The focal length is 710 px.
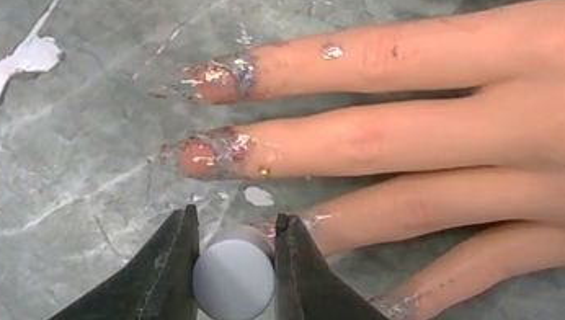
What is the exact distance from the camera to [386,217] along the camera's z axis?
0.183 m

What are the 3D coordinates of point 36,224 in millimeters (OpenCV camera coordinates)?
(-75, 20, 214)

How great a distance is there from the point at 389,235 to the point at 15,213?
0.371 feet

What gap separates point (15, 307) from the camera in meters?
0.216

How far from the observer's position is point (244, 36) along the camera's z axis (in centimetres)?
20.3

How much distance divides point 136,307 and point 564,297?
0.141 meters

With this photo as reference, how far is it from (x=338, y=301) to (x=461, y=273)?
0.318ft

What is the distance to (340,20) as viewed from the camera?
0.199 metres

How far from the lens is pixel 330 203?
18.8 centimetres

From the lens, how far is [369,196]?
0.185m

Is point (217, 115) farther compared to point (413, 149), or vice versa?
point (217, 115)

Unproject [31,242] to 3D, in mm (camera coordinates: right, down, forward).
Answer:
(-76, 25, 214)

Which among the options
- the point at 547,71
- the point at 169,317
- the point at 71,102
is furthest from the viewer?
the point at 71,102

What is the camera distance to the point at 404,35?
0.173 m

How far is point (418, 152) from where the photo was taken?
0.176m

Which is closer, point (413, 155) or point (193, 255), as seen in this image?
point (193, 255)

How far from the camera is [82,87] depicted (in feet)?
0.689

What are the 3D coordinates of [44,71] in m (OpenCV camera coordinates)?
(-0.072, -0.027, 0.211)

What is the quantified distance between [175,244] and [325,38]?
77 millimetres

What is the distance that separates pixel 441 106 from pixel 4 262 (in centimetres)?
13.8

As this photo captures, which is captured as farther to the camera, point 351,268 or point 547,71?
point 351,268

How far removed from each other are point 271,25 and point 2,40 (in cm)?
8.3

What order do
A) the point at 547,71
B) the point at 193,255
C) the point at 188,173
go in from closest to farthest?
the point at 193,255 < the point at 547,71 < the point at 188,173
